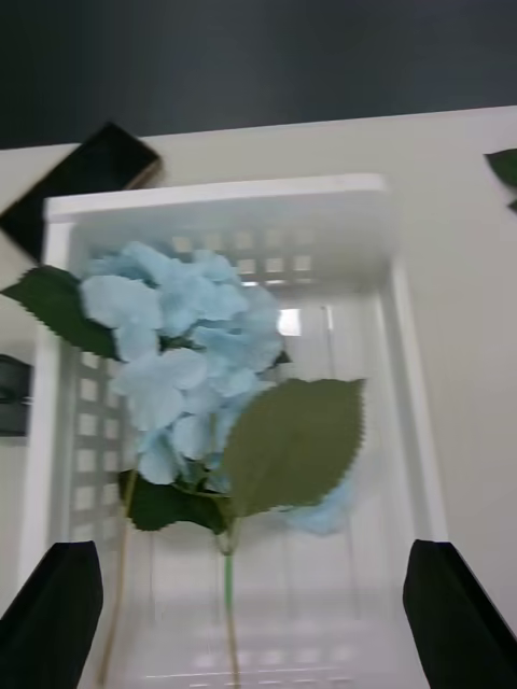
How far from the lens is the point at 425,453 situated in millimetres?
323

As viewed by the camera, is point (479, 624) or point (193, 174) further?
point (193, 174)

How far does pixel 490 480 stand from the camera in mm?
355

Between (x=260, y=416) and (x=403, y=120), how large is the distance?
1.257ft

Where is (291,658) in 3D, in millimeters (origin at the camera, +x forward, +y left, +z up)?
(317, -27, -238)

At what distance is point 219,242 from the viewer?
340mm

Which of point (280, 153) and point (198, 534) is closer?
point (198, 534)

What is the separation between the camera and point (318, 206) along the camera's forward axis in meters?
0.309

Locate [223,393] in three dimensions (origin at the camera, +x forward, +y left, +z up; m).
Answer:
(0.286, 0.022, -0.033)

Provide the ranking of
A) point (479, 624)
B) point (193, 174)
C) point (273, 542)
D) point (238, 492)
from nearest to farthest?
point (479, 624)
point (238, 492)
point (273, 542)
point (193, 174)

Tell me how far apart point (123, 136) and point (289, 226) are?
0.801 feet

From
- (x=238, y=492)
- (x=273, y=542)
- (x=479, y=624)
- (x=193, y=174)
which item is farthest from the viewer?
(x=193, y=174)

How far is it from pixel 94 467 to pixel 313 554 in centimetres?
19.0

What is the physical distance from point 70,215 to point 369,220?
223mm

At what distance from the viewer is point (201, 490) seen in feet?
1.005

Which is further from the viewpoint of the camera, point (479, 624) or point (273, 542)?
point (273, 542)

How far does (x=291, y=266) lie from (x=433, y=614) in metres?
0.301

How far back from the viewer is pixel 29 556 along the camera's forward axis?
0.251 m

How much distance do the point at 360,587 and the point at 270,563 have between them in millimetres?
72

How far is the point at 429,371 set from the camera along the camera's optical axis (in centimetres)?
38.2

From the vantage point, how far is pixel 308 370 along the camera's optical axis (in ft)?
1.248

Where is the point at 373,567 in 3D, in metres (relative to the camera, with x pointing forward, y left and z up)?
(0.333, -0.093, -0.178)

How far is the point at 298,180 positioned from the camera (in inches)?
12.05
